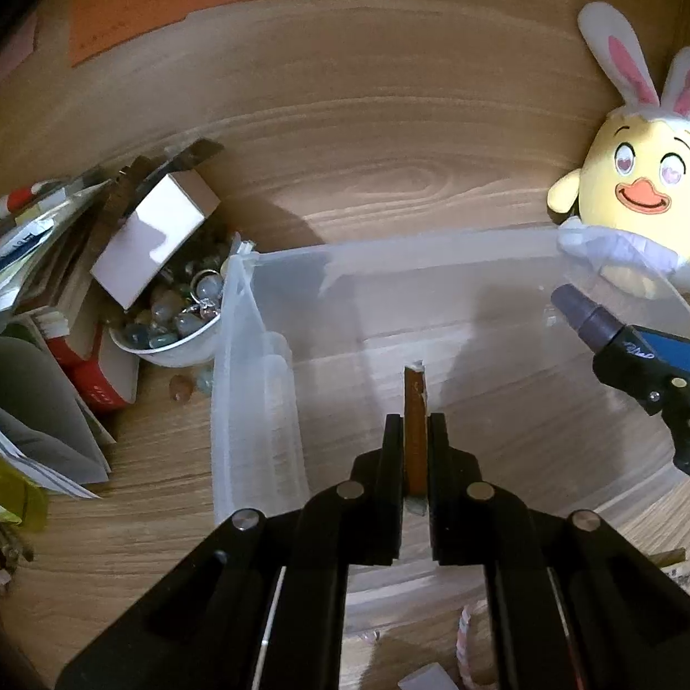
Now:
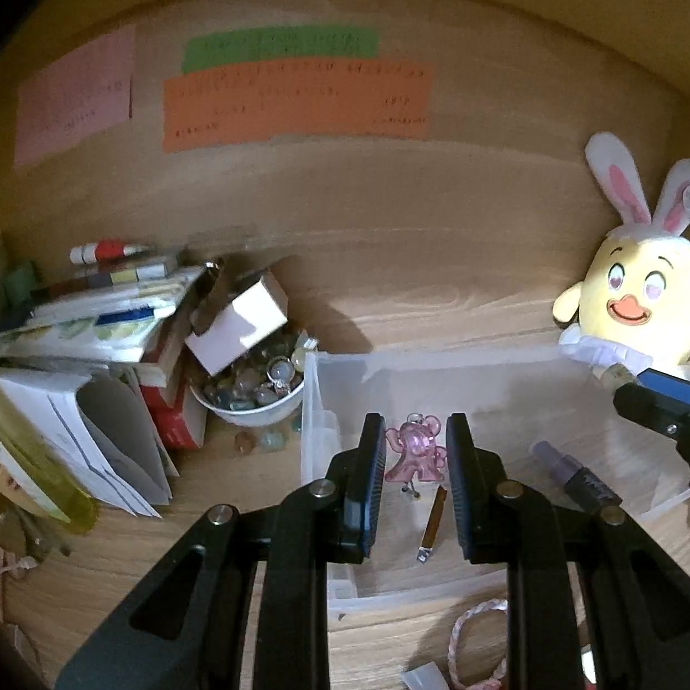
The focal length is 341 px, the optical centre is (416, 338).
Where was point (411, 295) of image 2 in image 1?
[375, 182]
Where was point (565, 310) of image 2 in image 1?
[562, 200]
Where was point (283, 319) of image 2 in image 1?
[200, 218]
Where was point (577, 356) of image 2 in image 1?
[584, 249]
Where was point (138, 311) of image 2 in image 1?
[25, 245]
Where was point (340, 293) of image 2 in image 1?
[284, 186]
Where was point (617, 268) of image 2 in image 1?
[625, 148]
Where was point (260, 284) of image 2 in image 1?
[170, 179]
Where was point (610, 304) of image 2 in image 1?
[619, 188]
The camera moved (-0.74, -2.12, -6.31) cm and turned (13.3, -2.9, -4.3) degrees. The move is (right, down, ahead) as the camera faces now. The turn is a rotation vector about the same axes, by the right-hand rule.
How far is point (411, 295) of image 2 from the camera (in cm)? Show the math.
Match in image 1: (375, 182)
Lens distortion: too large to triangulate
Depth by eye ≈ 32.7 cm
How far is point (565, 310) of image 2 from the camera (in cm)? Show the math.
Match in image 1: (562, 200)
Lens distortion: too large to triangulate
Depth by eye ≈ 37.6 cm
